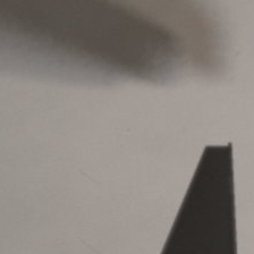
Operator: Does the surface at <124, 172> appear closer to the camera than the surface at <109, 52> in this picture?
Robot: no
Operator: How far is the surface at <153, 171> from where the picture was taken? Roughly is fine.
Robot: ~14 centimetres
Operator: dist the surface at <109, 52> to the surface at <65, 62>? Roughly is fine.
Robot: ~1 centimetre
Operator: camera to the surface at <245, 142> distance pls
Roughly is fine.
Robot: ~13 centimetres
